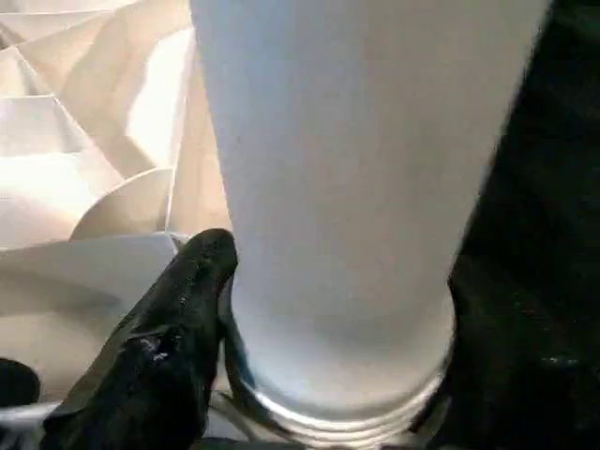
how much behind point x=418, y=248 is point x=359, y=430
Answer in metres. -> 0.022 meters
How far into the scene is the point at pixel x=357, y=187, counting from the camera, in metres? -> 0.046 meters
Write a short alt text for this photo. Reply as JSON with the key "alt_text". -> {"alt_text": "Close-up of a plain silvery-grey cylinder between black gripper fingers, with a pale ribbed structure on the left and a dark area on the right"}
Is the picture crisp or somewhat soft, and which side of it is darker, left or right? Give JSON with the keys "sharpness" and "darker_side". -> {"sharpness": "somewhat soft", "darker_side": "right"}
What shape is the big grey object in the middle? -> Cylindrical, with a rounded end
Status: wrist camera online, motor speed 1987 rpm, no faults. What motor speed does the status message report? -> The status message reports a motor speed of 1987 rpm.
